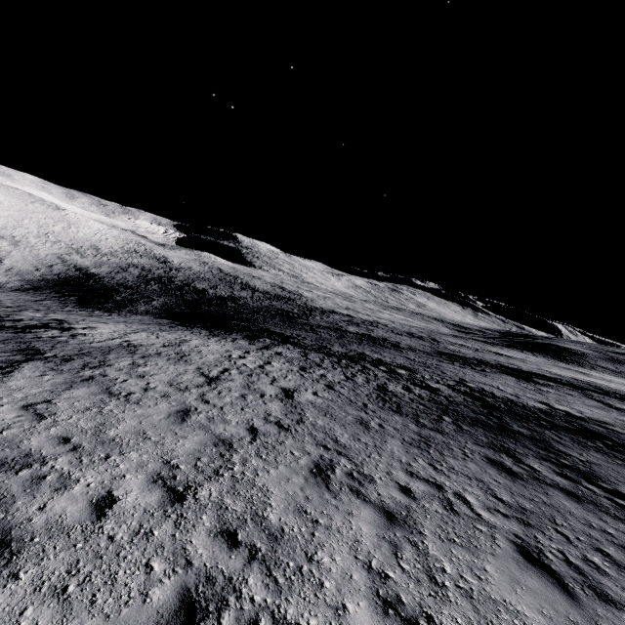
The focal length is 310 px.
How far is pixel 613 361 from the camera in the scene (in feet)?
216

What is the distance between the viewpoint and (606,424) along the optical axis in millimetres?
15352

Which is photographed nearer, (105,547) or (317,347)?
(105,547)

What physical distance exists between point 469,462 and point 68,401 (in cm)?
1114

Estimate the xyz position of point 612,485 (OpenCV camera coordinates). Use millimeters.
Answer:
(8663, 5001, 9016)

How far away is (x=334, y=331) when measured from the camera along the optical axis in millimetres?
43781

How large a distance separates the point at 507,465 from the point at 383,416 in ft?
13.7

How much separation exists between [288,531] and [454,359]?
105 feet

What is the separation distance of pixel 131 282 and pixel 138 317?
34168 millimetres

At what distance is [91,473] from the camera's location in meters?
5.43

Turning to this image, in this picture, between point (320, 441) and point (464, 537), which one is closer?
point (464, 537)

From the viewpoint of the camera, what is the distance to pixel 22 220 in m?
79.0

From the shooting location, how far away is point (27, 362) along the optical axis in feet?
34.4

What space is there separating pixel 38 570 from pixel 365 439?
7645 millimetres

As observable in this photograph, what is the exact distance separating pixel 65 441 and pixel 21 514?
6.97 feet

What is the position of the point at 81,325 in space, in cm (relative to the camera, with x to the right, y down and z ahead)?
(-1676, 96, 2267)

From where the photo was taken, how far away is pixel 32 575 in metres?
3.50

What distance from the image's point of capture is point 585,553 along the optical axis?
5977mm

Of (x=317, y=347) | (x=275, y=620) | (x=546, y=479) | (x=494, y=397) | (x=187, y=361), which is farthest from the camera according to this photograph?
(x=317, y=347)

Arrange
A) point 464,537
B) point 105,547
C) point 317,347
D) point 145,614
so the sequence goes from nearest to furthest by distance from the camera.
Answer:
point 145,614 < point 105,547 < point 464,537 < point 317,347

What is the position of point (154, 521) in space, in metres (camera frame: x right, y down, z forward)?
(-2.35, 3.12, 4.66)

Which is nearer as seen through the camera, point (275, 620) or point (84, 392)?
point (275, 620)

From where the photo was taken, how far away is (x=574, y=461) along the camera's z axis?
34.0 ft
